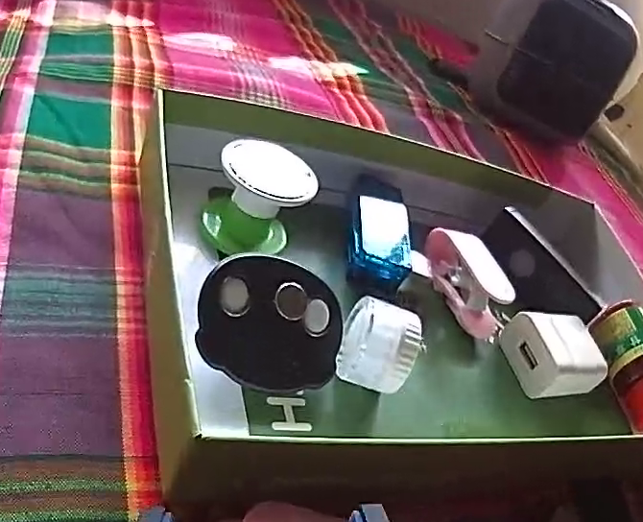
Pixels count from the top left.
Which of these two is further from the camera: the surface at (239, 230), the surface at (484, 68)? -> surface at (484, 68)
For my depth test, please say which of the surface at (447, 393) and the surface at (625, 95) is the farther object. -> surface at (625, 95)
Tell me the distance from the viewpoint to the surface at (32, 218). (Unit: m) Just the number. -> 0.189
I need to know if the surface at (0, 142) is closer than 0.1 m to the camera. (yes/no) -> No.
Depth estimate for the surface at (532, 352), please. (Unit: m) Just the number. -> 0.226
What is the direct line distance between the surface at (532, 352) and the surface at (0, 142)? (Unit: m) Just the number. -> 0.227
